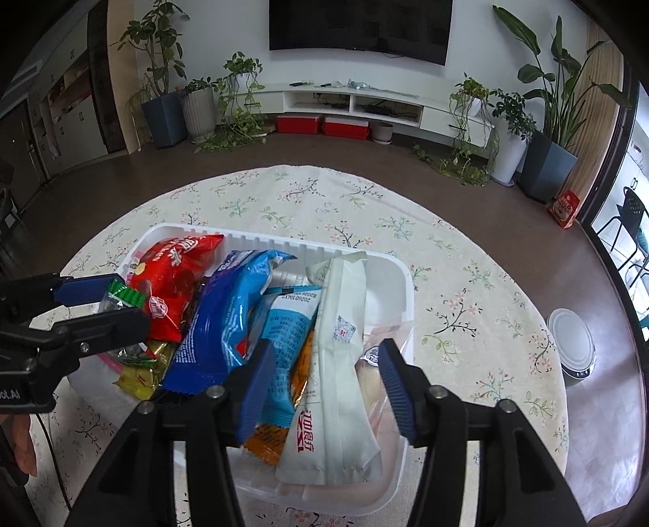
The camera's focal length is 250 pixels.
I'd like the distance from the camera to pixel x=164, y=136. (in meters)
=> 1.625
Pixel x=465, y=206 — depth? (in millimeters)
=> 1180
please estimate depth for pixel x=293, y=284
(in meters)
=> 0.218
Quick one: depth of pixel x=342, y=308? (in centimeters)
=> 15.2
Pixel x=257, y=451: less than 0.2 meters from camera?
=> Yes
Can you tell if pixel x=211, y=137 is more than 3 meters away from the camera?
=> No
